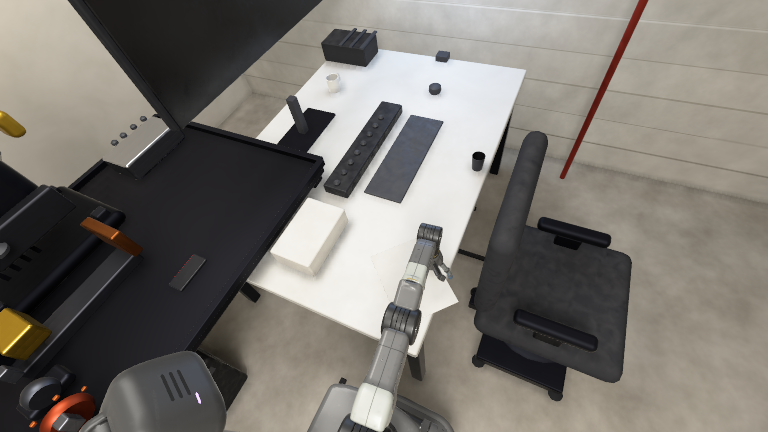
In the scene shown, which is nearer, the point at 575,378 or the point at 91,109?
the point at 575,378

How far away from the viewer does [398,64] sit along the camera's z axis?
6.835 ft

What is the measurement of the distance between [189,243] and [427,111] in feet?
4.175

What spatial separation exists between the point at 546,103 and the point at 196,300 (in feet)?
7.369

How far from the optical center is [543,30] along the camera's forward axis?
1.911 m

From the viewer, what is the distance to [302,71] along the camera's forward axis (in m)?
2.949

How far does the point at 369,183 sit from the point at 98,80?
6.864ft

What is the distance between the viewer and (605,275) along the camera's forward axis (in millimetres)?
1413

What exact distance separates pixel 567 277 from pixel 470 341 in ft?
2.228

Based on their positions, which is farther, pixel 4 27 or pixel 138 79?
pixel 4 27

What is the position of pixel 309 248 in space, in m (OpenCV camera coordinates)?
(-0.279, 0.122, 1.289)

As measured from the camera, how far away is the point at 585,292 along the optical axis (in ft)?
4.537

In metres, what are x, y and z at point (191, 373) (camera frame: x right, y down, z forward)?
(-0.209, 0.171, 0.375)

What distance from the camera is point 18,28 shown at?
1.872 m

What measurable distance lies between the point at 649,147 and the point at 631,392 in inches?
57.62

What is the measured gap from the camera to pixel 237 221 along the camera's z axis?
1.410 meters

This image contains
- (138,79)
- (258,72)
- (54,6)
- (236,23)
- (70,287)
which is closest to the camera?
(138,79)

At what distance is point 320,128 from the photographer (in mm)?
1798

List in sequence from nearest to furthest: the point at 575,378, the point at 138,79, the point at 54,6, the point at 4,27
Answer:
1. the point at 138,79
2. the point at 575,378
3. the point at 4,27
4. the point at 54,6

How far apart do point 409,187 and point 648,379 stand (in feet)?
4.915

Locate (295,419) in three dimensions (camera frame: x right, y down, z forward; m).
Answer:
(-0.449, 1.032, 1.748)

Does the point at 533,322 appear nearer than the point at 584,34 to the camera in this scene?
Yes

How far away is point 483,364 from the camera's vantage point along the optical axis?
178.0 centimetres
